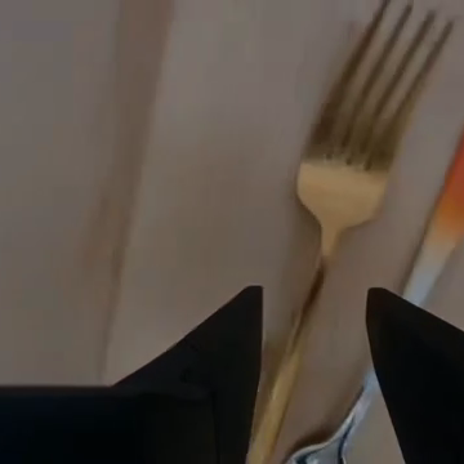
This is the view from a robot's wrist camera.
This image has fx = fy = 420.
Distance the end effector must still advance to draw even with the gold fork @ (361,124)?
3.3 cm

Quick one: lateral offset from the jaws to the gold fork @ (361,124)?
right 1.4 cm

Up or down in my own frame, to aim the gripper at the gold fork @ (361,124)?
up

